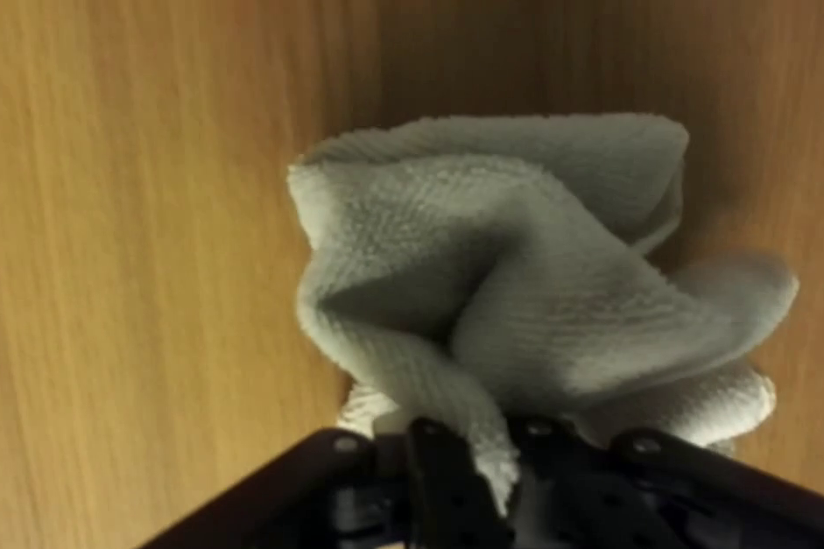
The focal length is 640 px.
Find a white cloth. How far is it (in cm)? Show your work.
Position in the image: (552, 289)
Edges: (303, 329), (797, 291)
Span in pixels = √((797 − 303)² + (329 − 291)²) = 495 px
Real span ≈ 10.9 cm
Depth = focal length × real span ÷ span in pixels = 640 × 10.9 ÷ 495 = 14.1 cm
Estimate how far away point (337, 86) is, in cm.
15.8
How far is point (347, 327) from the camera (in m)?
0.14
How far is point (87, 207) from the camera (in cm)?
16.6
